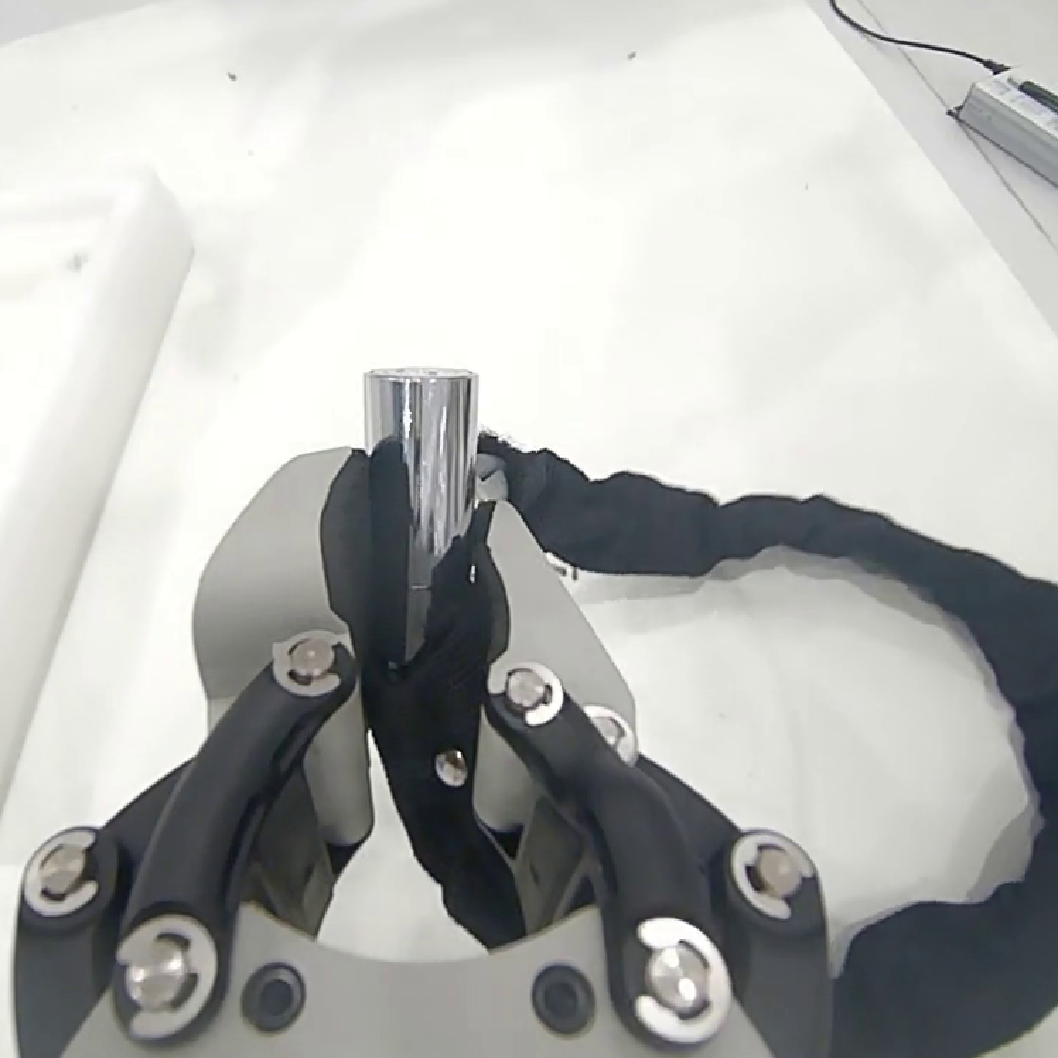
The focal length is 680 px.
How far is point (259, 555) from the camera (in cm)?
9.8
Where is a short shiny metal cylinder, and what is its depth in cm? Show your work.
Pixel: (420, 413)
Opposite edges: (420, 368), (420, 642)
Apparent span = 642 − 368 = 274 px
True span ≈ 4.7 cm
Distance = focal length × true span / apparent span = 680 × 4.7 / 274 = 11.7 cm
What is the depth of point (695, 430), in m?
0.257
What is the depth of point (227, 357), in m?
0.314
